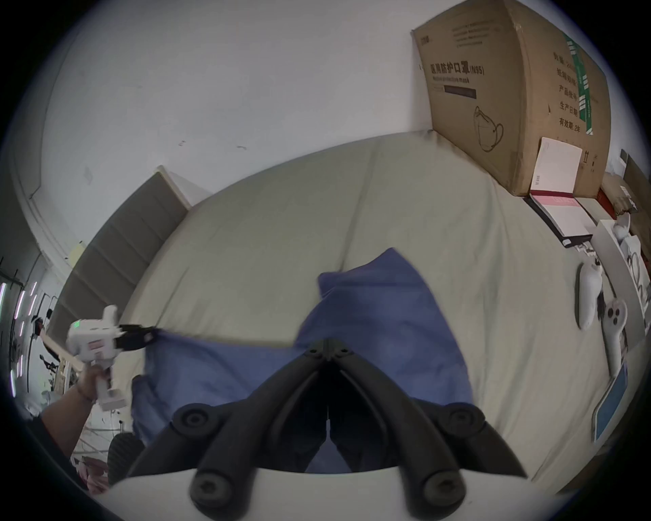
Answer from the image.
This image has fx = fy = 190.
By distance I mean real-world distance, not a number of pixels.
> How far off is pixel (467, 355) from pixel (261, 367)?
0.265 m.
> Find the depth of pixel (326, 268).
0.321 m.
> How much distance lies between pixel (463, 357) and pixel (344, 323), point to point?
0.155 m.
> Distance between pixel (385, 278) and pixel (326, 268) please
0.101 m.
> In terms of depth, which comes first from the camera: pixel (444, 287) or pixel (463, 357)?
Pixel (463, 357).
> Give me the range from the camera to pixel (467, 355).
0.166 m.
